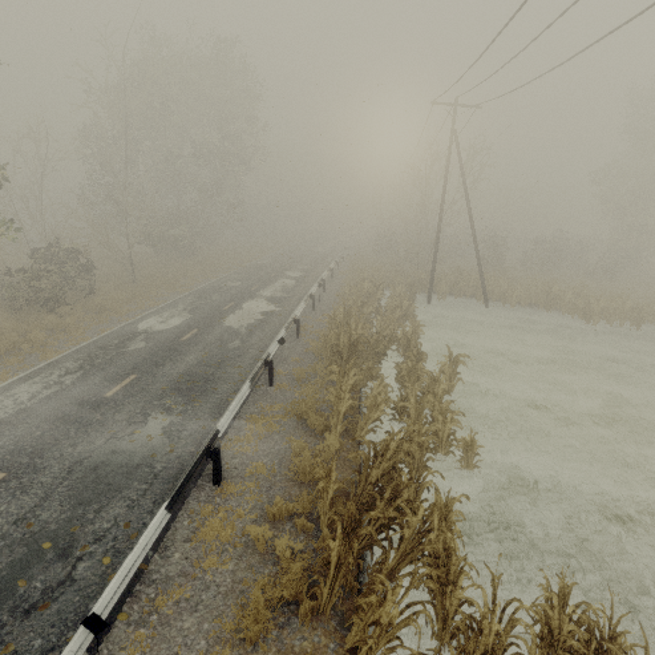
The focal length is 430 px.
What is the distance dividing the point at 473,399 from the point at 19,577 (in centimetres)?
1263

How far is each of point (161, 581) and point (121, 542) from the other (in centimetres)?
110

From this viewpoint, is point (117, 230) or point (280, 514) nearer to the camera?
point (280, 514)

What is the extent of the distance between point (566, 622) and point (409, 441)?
4.21 m

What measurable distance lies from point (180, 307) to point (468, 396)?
1544cm

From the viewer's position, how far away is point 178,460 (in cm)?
1022

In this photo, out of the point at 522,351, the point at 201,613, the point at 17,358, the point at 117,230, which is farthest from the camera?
the point at 117,230

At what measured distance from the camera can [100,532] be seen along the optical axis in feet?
26.8

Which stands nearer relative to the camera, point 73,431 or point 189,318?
point 73,431

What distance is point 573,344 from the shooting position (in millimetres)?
20370

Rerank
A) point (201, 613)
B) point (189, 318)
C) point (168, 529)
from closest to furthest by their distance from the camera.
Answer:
point (201, 613) → point (168, 529) → point (189, 318)

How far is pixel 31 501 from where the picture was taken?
883 cm

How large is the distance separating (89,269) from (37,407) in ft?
46.1

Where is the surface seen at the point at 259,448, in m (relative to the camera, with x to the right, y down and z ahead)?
(-1.63, 2.94, 11.01)

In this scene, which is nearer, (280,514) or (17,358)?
(280,514)

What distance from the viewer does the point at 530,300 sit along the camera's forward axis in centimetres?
2794

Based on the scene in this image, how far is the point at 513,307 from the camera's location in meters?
26.5

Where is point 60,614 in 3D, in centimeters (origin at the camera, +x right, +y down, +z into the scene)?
(-373, 401, 672)

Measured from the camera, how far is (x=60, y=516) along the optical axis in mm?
8490

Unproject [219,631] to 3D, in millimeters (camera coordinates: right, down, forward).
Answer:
(-1494, 4296, 6615)

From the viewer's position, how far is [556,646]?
6156mm

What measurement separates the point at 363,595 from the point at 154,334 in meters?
14.4
